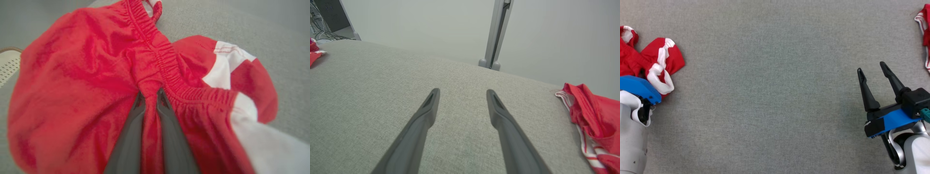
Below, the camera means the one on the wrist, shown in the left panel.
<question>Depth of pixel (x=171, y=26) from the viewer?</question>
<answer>about 6.8 in</answer>
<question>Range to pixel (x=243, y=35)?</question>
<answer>about 6.7 in</answer>
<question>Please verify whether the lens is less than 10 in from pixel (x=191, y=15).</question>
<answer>yes</answer>
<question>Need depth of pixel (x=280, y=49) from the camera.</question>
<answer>about 6.3 in</answer>
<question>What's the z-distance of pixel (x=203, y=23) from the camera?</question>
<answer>about 7.1 in</answer>
